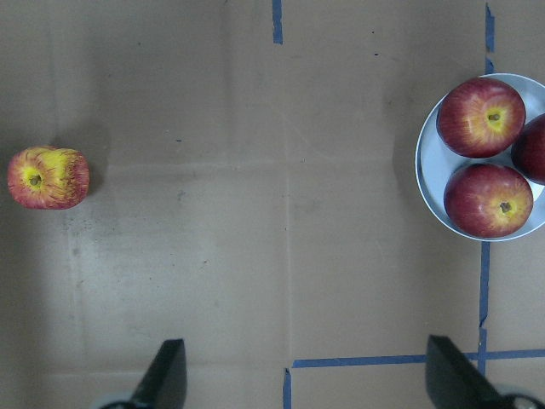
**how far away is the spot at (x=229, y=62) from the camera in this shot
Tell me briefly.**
Roughly 42.7 cm.

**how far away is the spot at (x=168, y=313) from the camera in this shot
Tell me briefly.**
Roughly 45.5 cm.

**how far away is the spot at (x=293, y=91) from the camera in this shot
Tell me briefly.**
Roughly 43.1 cm.

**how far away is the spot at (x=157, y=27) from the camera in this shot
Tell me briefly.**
Roughly 42.2 cm.

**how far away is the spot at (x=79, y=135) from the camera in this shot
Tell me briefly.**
Roughly 43.3 cm.

